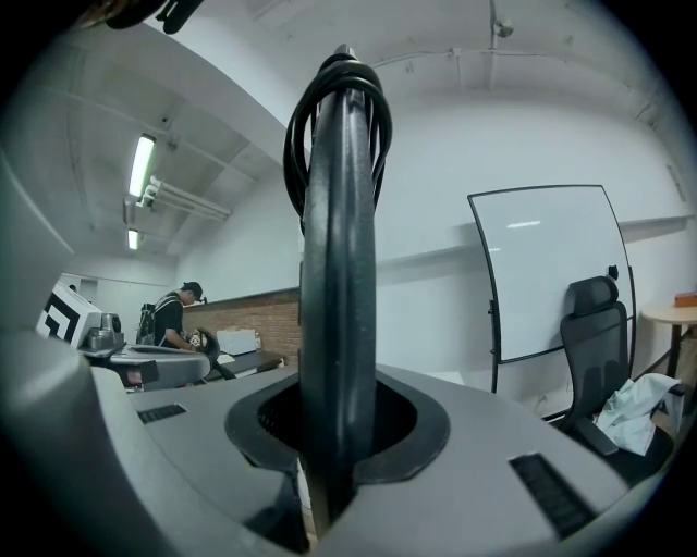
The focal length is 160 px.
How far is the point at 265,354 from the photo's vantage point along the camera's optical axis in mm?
1626

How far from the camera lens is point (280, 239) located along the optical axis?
1603mm

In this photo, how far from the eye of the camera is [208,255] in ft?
8.107

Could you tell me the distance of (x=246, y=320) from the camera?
195.1 centimetres

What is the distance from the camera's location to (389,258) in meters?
1.061

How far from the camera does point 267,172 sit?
75.53 inches

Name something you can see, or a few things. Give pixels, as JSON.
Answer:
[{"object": "black cable", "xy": [330, 79]}]

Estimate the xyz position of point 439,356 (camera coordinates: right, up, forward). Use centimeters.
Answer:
(62.9, -53.7, 99.3)

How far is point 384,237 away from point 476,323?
2.787 ft

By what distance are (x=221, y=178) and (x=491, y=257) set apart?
3.131m

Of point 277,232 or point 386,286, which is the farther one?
point 277,232

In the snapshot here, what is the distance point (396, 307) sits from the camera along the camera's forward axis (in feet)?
3.810

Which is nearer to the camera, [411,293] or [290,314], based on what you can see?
[411,293]

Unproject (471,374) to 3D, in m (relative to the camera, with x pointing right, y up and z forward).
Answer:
(0.837, -0.658, 0.877)

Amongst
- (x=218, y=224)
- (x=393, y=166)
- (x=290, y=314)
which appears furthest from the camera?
(x=218, y=224)

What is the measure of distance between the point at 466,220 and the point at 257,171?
251.9cm

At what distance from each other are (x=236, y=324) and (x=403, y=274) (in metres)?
2.292

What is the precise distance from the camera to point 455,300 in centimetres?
98.7
